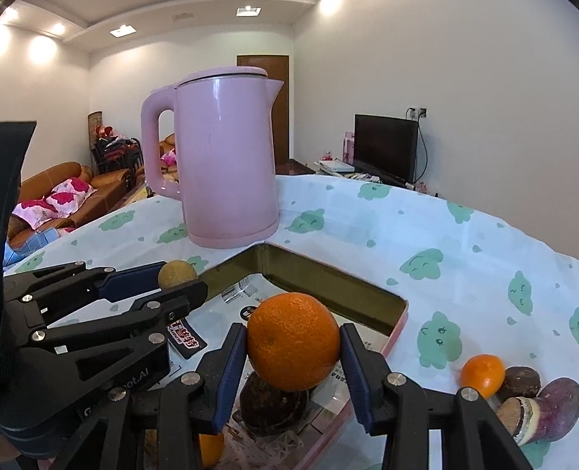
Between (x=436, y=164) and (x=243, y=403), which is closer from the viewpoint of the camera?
(x=243, y=403)

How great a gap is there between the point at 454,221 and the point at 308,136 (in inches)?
139.47

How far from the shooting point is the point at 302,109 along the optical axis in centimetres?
359.3

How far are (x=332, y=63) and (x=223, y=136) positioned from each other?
2.985 meters

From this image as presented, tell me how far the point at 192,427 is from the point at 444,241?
1.112ft

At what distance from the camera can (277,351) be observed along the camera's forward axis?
0.318 ft

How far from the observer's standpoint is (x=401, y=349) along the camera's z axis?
0.178 metres

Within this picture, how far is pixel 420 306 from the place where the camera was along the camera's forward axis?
22.1cm

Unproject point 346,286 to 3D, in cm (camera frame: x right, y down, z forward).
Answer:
(4.6, 4.1, 19.9)

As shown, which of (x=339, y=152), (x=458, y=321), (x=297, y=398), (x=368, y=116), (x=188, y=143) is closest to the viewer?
(x=297, y=398)

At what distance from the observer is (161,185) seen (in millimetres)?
334

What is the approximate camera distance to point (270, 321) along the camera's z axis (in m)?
0.105

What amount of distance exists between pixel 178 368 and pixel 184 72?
14.678 feet

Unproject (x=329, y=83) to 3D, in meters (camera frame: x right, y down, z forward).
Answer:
(0.466, -1.847, 2.670)

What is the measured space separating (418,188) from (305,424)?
1652mm

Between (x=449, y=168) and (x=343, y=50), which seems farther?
(x=343, y=50)

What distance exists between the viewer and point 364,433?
0.386 feet

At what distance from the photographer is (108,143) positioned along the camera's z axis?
2.976 meters

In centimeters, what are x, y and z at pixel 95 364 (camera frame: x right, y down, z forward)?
(-7.1, 4.4, 6.3)

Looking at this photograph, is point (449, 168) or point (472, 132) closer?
point (472, 132)

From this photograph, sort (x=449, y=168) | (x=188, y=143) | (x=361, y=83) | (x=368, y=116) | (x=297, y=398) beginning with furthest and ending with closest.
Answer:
(x=361, y=83), (x=368, y=116), (x=449, y=168), (x=188, y=143), (x=297, y=398)

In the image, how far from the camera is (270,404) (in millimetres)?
115

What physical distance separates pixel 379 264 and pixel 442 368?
153 millimetres
